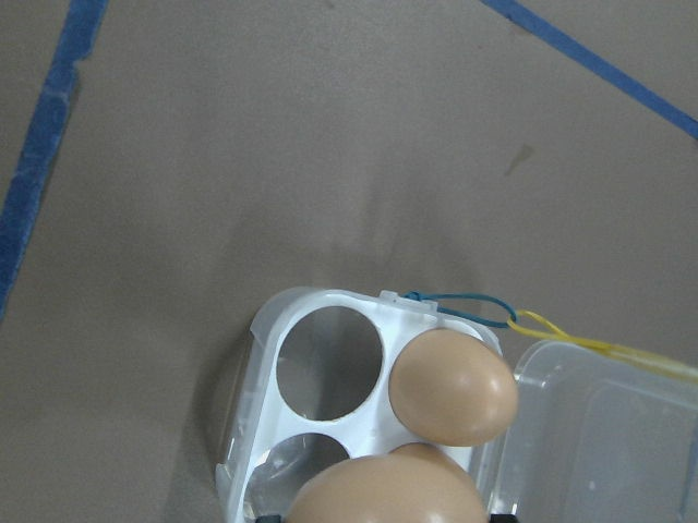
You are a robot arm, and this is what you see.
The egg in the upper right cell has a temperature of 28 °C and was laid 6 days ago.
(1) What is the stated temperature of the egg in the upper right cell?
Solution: 28 °C
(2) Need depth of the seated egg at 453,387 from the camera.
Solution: 7.2 in
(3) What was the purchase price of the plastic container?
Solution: The photo cannot tell this.
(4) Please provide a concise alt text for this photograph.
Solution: Brown eggs and an open plastic egg holder on a plain surface marked with blue tape.
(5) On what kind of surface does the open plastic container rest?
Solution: A flat, greyish-brown surface
